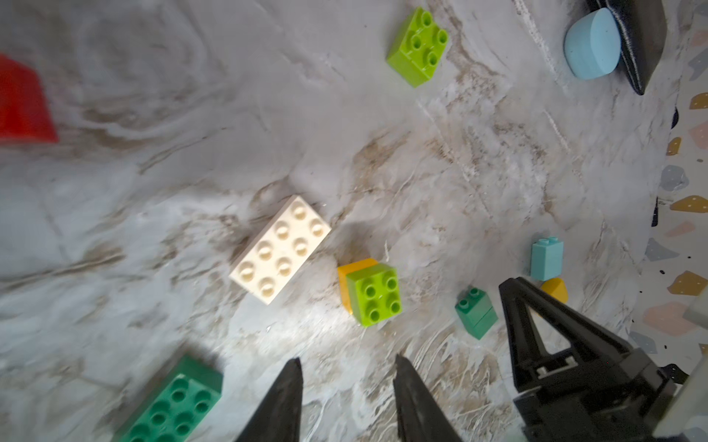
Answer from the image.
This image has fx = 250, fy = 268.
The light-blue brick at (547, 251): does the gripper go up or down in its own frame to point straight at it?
It's down in the gripper's frame.
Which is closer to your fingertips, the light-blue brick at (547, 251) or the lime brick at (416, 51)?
Closest is the lime brick.
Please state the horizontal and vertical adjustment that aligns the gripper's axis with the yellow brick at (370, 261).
Move the gripper 0.016 metres right and 0.020 metres down.
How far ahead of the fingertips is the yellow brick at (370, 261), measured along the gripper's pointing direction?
That'd be 0.100 metres.
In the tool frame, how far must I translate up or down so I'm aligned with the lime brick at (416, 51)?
For the arm to point straight at the lime brick at (416, 51), its up/down shift in the gripper's own frame is 0.113 metres up.
